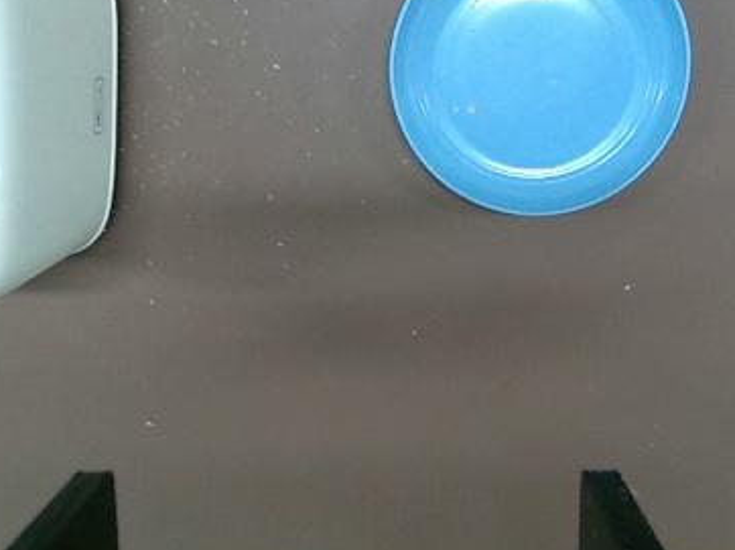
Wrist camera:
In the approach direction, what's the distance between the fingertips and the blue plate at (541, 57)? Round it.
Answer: 39 cm or so.
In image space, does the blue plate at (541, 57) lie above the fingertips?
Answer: Yes.
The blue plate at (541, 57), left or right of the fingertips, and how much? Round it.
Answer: For the blue plate at (541, 57): 11 cm right.
